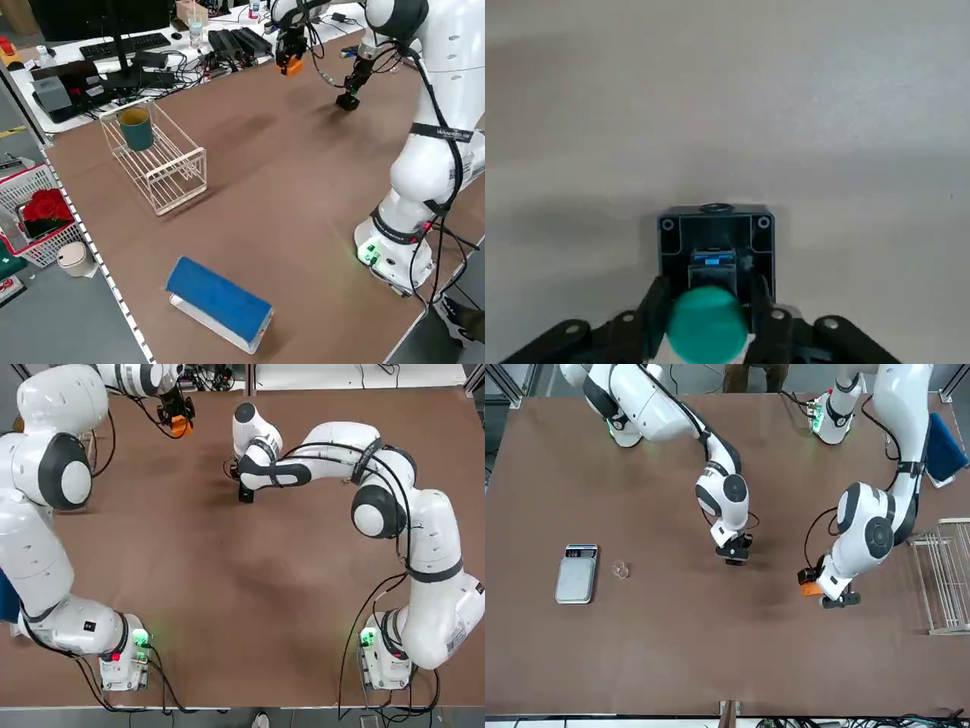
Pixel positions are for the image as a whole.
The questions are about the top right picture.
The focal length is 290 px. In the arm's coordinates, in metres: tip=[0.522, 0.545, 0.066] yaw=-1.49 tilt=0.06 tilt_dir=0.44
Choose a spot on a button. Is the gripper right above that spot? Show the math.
Button: pixel (707, 325)
Going straight down, the gripper lands at: (712, 285)
Error right in the picture ≈ 0.000 m
Error up in the picture ≈ -0.009 m
Picture right, in the arm's axes = (cos(yaw), sin(yaw)) = (cos(-1.49), sin(-1.49)) = (0.081, -0.997)
Picture up, in the arm's axes = (-sin(yaw), cos(yaw)) = (0.997, 0.081)
Move = error right × picture right + error up × picture up = 0.000 × (0.081, -0.997) + (-0.009) × (0.997, 0.081) = (-0.009, -0.001) m
Target = tip + move = (0.522, 0.545) + (-0.009, -0.001) = (0.513, 0.544) m
Distance to move = √((-0.009)² + (-0.001)²) = 0.009 m
Lined up (within 0.02 m)? 0.009 < 0.02, so yes
